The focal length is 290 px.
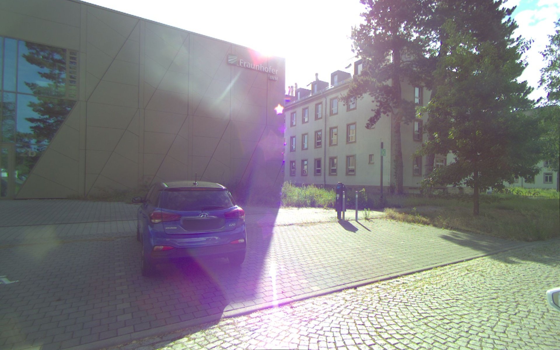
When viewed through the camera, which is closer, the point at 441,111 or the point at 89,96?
the point at 441,111

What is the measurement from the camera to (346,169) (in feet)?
107

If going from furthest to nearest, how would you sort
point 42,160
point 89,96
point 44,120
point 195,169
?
point 44,120 > point 195,169 > point 89,96 > point 42,160

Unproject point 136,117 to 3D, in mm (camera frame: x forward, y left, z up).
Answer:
(16249, 8209, 3261)

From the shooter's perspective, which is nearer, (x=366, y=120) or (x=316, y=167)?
(x=366, y=120)

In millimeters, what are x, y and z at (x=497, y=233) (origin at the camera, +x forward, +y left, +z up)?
(8832, -6609, -1664)

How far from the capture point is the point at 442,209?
13013mm

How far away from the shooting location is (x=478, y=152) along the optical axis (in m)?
11.0

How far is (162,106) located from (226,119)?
3.95 m

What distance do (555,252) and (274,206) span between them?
9.72m

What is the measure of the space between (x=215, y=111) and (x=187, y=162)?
144 inches

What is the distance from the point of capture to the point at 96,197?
14.3 metres

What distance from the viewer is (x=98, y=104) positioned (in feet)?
50.3

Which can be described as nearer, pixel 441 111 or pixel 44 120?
pixel 441 111

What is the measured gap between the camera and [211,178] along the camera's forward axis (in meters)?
18.5

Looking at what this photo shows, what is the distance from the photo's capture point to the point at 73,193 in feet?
48.0

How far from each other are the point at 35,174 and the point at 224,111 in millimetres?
10411

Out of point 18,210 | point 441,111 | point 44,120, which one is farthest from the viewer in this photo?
point 44,120

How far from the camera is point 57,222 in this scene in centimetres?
836

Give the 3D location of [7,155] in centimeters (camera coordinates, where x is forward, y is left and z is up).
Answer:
(1347, 1290, 96)

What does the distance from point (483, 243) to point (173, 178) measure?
15.4 meters

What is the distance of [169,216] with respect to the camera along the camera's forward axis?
4.49 meters

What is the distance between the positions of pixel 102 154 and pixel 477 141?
1770 centimetres
